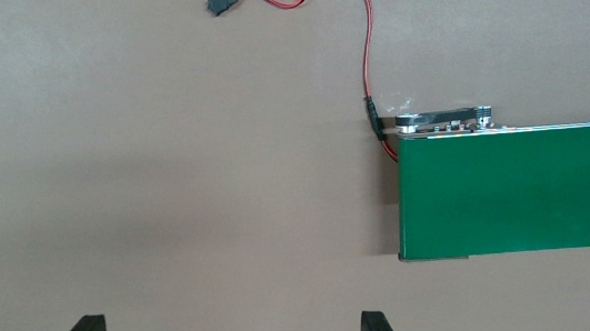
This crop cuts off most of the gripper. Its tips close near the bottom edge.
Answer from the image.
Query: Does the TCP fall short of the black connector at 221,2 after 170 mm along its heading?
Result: Yes.
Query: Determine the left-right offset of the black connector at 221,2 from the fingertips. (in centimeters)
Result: left: 4.1
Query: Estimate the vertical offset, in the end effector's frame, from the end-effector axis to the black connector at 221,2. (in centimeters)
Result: up: 22.1
